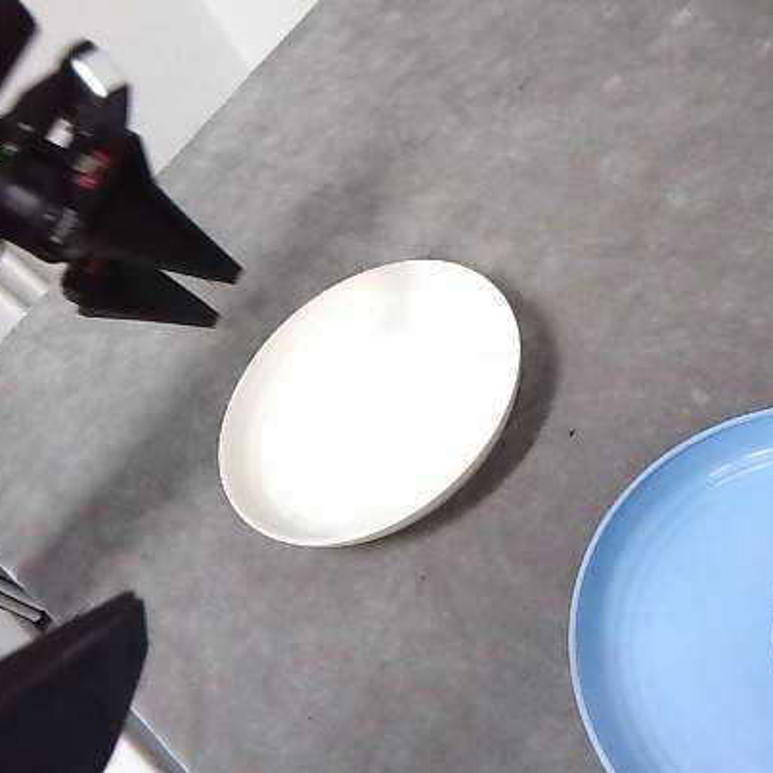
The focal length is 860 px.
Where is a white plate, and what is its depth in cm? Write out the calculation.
Location: (375, 398)
Edge pixels: (234, 507), (508, 302)
Apparent span = √((508 - 234)² + (507 - 302)²) = 342 px
Physical span ≈ 19.6 cm
Depth = focal length · physical span / apparent span = 860 · 19.6 / 342 = 49.3 cm
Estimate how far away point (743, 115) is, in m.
0.535
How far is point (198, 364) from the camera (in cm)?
62.9
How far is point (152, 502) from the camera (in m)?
0.568
